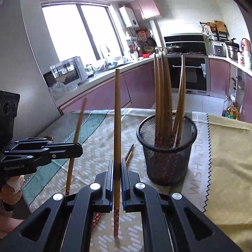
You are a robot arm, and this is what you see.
Input: How far back from the lens is the spot at [107, 152]?
Output: 29.0 cm
Input: Distance, the spot at [60, 187] to the spot at [107, 152]?
Output: 14.8 cm
Input: Is it the case that the spot at [23, 116] lies farther from the camera than the spot at [198, 103]? Answer yes or no.
Output: No
Input: please estimate depth for the spot at [170, 185]
Output: 17.9 cm
Input: Find the depth of the spot at [60, 187].
Output: 22.1 cm
